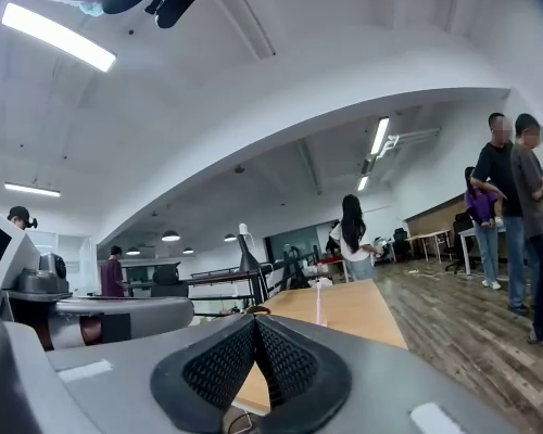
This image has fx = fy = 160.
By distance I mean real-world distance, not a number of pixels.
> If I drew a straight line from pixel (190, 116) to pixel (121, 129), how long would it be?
4.2 ft.
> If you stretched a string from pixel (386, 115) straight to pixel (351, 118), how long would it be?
6.3 ft.
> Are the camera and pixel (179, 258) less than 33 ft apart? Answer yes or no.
Yes.
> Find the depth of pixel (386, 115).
7.8 ft.
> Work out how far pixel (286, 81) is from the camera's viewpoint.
4.9 ft.
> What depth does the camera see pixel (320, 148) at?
12.5 ft.
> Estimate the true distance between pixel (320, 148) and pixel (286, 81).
8.3 ft.
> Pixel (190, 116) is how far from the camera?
6.4 ft.
